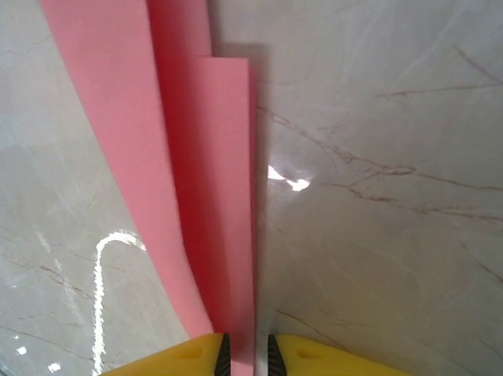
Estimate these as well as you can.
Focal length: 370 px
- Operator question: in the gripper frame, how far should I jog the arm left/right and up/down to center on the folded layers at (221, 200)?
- 0.006 metres left, then 0.039 metres up.
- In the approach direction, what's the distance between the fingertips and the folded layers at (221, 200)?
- 0.006 metres forward.
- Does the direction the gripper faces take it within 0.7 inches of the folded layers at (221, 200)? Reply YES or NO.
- NO.
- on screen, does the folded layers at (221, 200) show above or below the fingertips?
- Above.
